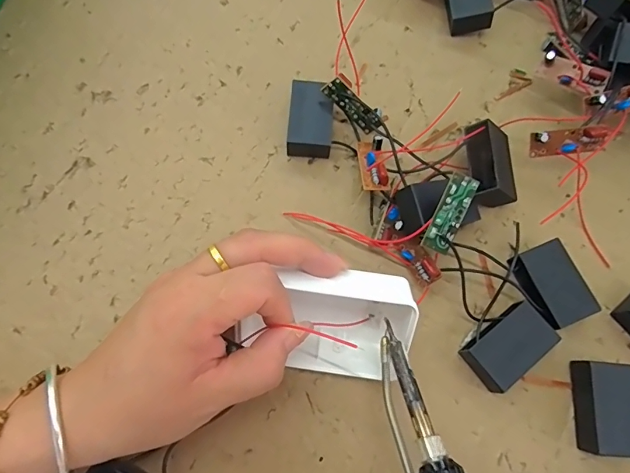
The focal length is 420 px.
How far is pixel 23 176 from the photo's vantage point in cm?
26.4

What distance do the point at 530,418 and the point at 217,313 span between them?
19.0 cm

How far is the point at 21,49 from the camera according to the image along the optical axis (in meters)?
0.293

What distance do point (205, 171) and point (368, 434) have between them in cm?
18.6

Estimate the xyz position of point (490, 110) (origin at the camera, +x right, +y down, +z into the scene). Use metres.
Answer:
(0.125, -0.089, 0.297)

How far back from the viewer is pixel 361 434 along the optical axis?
0.756 feet

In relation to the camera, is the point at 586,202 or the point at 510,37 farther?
the point at 510,37

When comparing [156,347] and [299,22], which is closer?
[156,347]

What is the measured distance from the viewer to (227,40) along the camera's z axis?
11.93 inches

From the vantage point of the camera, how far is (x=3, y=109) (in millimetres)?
278

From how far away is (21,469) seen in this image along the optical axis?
17.2 centimetres

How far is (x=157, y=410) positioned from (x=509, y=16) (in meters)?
0.354

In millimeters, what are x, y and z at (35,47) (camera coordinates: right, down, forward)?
(-196, -132, 294)

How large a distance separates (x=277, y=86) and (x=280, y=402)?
20.8 cm

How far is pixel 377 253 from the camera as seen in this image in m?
0.263

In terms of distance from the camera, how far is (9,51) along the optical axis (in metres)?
0.291

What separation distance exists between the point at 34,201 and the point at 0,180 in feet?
0.088

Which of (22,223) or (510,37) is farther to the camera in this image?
(510,37)

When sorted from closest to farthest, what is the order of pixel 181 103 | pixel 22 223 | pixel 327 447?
1. pixel 327 447
2. pixel 22 223
3. pixel 181 103

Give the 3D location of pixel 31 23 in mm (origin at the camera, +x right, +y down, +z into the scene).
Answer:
(-202, -152, 299)

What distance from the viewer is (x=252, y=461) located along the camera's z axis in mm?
224

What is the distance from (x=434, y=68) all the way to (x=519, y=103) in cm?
6.6

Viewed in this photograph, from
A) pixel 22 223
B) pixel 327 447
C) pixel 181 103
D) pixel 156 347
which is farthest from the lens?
pixel 181 103
